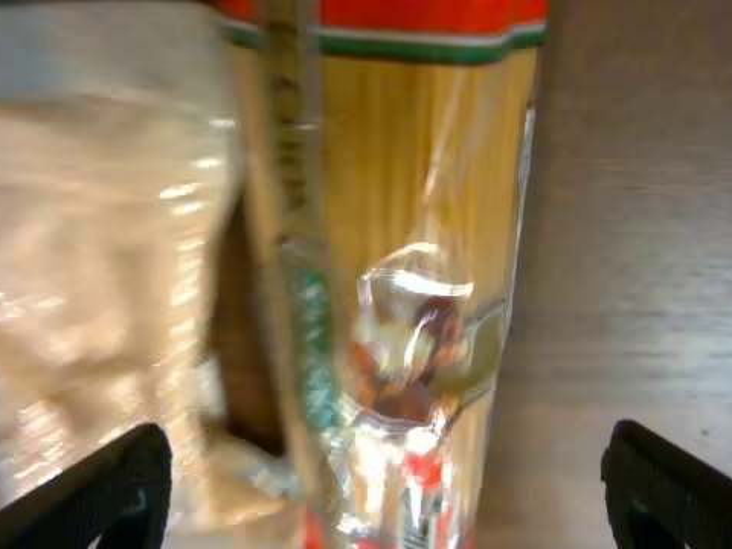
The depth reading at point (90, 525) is 73 millimeters.
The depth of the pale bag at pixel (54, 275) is 184 millimeters.
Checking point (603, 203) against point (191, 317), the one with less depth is point (603, 203).
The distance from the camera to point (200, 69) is 143 millimeters.
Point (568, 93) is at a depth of 134 millimeters.
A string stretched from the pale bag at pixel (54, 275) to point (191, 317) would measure 50 millimeters.
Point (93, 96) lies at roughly 151 millimeters from the camera.
